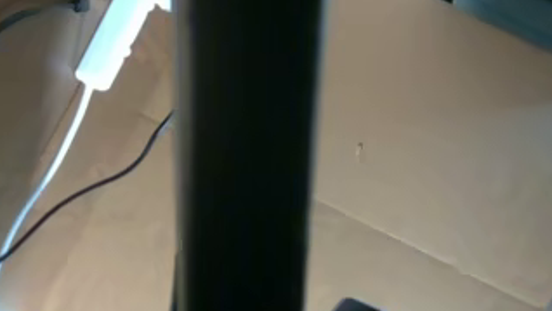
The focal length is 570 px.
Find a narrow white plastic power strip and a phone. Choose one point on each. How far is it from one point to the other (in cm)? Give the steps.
Narrow white plastic power strip: pixel (120, 21), depth ≈ 54.2 cm
Phone: pixel (252, 91), depth ≈ 4.8 cm
Gap across the image ≈ 16.0 cm
Depth gap = 54.2 - 4.8 = 49.4 cm
Straight-line distance = √(gap across the image² + depth gap²) = √(16.0² + 49.4²) = 51.9 cm
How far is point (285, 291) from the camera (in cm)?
5.4
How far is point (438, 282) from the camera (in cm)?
94.8
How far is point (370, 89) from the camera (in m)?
0.959
